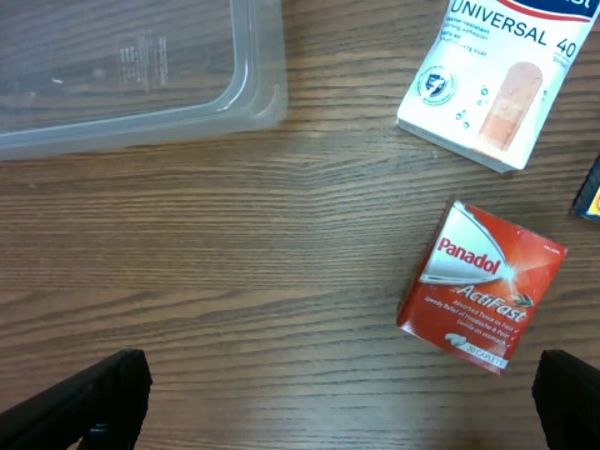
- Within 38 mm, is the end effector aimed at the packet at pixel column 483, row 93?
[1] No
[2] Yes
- 1
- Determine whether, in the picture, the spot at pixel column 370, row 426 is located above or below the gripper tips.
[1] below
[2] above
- 1
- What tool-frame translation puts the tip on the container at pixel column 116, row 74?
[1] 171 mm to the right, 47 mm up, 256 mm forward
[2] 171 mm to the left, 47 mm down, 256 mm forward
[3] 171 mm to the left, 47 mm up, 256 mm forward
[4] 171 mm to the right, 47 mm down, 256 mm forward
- 3
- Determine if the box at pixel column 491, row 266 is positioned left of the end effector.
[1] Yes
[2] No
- 2
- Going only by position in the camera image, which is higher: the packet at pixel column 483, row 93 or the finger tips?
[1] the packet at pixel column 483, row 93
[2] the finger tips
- 1
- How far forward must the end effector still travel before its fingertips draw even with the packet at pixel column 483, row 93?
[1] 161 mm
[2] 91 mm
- 1
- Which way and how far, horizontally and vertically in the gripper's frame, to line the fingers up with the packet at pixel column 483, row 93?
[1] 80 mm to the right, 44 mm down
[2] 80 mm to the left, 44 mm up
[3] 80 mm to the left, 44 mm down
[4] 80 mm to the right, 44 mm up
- 4
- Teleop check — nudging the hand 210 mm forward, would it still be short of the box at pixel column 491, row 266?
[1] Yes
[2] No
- 2
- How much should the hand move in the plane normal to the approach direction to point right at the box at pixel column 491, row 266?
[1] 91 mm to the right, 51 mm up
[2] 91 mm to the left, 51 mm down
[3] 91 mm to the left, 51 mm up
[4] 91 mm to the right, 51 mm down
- 4
